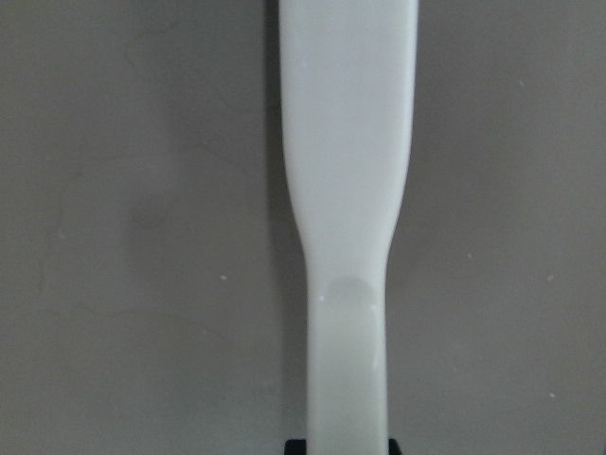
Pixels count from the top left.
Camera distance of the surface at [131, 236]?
~7.5 in.
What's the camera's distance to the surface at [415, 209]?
~7.7 in.
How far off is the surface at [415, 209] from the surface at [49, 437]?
~8.0 in.
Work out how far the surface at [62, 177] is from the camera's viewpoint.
~7.2 in.
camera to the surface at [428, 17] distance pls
~7.1 in.
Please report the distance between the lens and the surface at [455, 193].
~7.7 in.
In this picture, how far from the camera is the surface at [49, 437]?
~8.2 in.
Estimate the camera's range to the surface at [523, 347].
~8.4 in.
